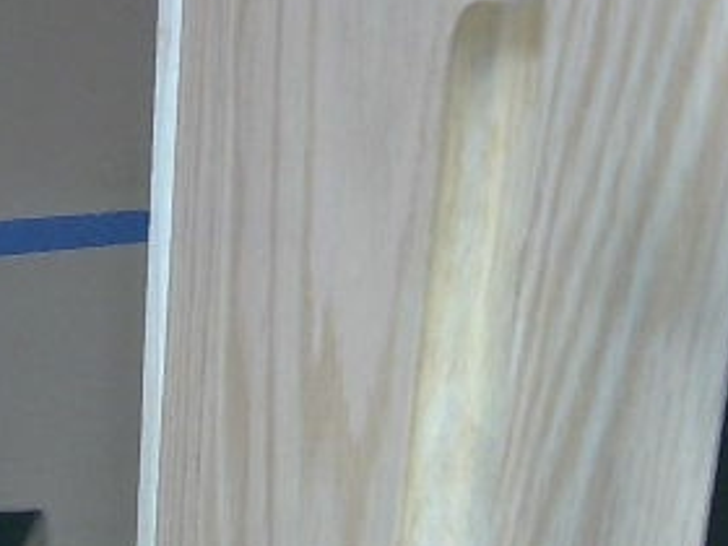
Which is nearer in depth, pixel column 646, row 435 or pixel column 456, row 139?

Pixel column 646, row 435.

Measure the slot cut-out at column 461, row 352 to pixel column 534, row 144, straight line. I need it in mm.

44 mm.

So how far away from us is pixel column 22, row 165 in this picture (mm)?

329 mm.

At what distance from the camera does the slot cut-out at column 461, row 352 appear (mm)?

225 mm.

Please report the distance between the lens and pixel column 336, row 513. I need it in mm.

263 mm.

